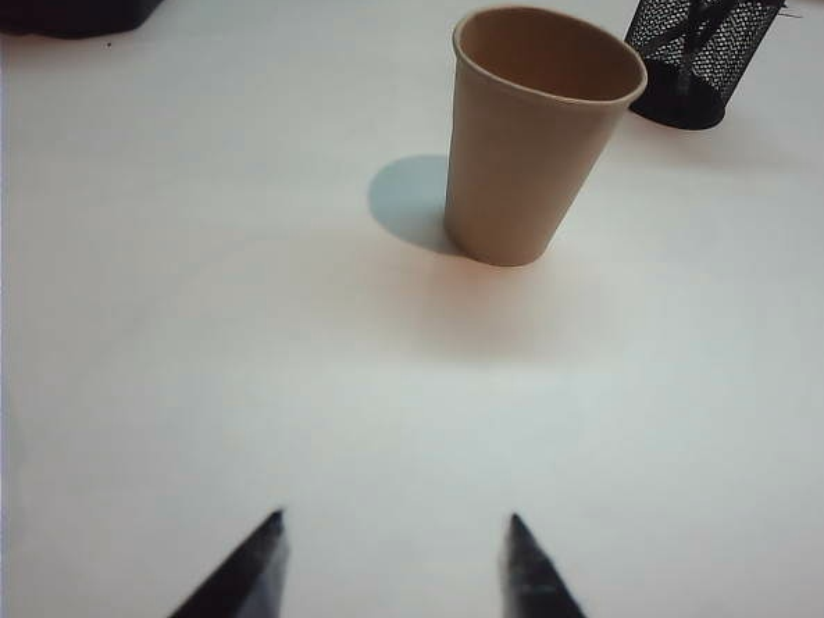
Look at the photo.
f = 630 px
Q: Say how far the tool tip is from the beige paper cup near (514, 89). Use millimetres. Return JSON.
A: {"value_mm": 167}
